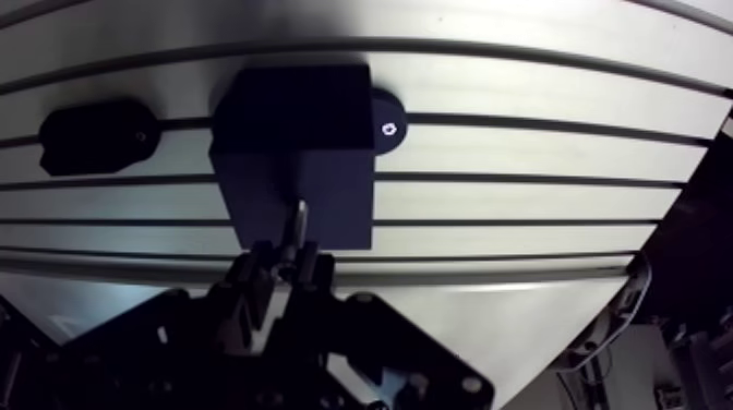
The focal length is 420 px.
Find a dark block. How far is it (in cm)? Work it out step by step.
Pixel: (291, 153)
Opposite edges: (209, 157), (373, 157)
Size in the image = 373 - 209 = 164 px
True size ≈ 7.4 cm
Distance from the camera = focal length · true size / size in the image = 420 · 7.4 / 164 = 19.0 cm
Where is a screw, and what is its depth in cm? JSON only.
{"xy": [387, 127], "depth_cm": 24.1}
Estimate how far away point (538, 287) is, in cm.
38.5
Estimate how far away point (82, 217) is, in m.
0.317
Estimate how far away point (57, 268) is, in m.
0.377
